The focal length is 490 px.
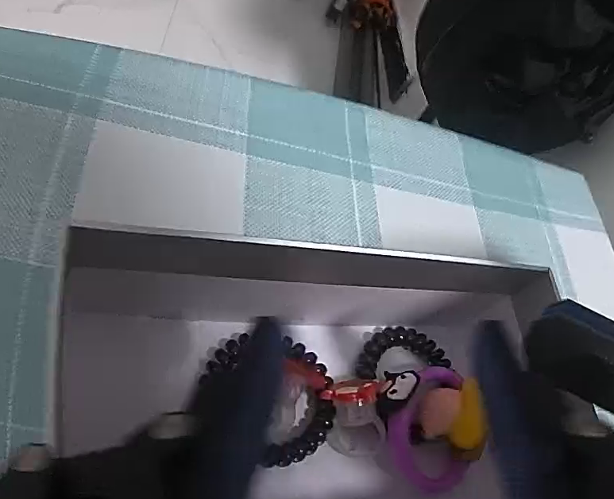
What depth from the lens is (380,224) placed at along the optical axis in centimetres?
24.5

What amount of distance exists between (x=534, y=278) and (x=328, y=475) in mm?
115

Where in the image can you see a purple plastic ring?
(425, 459)

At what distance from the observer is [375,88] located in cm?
91.1

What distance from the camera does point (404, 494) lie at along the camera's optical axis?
17.6 centimetres

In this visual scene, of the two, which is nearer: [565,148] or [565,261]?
[565,261]

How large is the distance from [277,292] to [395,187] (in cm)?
12.1

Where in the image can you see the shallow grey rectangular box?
[298,261]

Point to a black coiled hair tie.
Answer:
[298, 427]

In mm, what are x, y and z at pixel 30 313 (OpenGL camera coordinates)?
(-100, -24, -155)

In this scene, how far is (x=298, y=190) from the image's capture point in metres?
0.234

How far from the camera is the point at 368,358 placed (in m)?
0.195

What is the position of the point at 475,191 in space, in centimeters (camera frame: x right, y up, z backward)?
(10.4, 3.6, -28.8)

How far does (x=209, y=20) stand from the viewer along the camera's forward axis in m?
0.879

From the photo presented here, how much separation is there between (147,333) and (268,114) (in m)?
0.133

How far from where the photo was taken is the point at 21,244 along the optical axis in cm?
16.4

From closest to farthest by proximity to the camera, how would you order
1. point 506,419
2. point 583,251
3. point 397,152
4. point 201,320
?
point 506,419 → point 201,320 → point 397,152 → point 583,251

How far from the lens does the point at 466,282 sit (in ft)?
0.599

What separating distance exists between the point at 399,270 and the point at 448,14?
1.549ft

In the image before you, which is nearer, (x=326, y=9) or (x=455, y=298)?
(x=455, y=298)
